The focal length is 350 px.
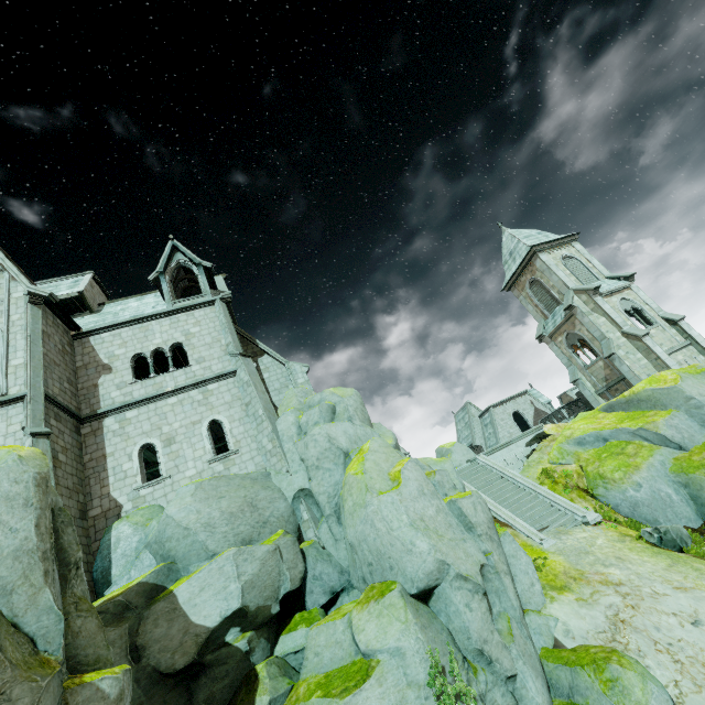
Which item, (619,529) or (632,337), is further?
(632,337)

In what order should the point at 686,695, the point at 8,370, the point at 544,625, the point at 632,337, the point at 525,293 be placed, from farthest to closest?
the point at 525,293 > the point at 632,337 > the point at 8,370 > the point at 544,625 > the point at 686,695

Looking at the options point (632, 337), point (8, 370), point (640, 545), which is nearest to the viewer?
point (640, 545)

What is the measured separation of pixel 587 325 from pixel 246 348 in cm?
2621

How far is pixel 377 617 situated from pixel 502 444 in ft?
53.9

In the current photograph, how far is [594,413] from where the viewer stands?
23.0m

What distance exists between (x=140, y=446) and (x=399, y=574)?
13.1 meters

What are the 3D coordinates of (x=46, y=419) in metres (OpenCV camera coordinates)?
(-12.32, 2.69, 14.21)

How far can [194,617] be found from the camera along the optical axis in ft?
33.3

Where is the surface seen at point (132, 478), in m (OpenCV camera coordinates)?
(-9.84, 5.65, 15.78)

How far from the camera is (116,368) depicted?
60.6ft

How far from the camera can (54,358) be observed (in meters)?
16.4

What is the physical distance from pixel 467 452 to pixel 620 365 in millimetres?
13629

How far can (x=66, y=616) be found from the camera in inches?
238

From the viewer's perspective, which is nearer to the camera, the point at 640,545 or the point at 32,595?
the point at 32,595

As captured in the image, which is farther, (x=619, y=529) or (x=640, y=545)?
(x=619, y=529)

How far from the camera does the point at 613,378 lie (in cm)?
2744

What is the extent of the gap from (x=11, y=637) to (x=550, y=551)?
16.3 meters

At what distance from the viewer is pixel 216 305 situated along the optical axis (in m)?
21.2

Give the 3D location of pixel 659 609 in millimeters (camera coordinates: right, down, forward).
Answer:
(9301, 7799, 10688)

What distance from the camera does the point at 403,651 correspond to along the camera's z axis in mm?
8539

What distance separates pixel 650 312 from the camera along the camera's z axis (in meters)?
27.6

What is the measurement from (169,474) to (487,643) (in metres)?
13.8
